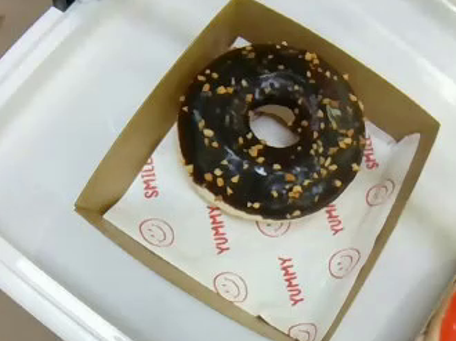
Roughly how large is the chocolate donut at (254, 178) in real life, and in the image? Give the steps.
Real size ≈ 8.9 cm
Opposite edges: (178, 136), (363, 127)
Size in pixels = √((363 − 178)² + (136 − 127)²) = 185 px
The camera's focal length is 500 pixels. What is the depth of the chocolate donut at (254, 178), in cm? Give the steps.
Distance = focal length × real size ÷ size in pixels = 500 × 8.9 ÷ 185 = 24.1 cm
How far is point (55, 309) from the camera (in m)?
0.214
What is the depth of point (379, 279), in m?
0.258
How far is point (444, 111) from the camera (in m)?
0.281
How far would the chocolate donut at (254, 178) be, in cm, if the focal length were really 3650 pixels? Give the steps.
Distance = focal length × real size ÷ size in pixels = 3650 × 8.9 ÷ 185 = 175.6 cm
